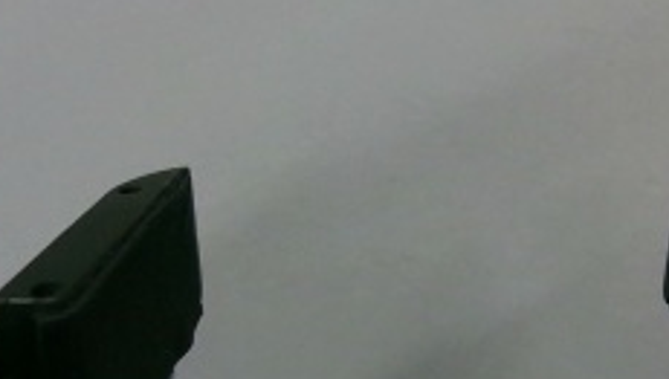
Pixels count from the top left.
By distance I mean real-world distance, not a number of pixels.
Determine the distance from pixel column 363, row 368 to pixel column 615, row 319. 2.3 inches.
Say whether pixel column 215, row 67 is located less than 20 inches from the camera that shot this. Yes.
Is pixel column 615, row 319 farther from the camera than pixel column 99, row 62, or is it the other way around? Pixel column 99, row 62.
Please report the distance between the lens and pixel column 181, row 10. 8.6 inches.
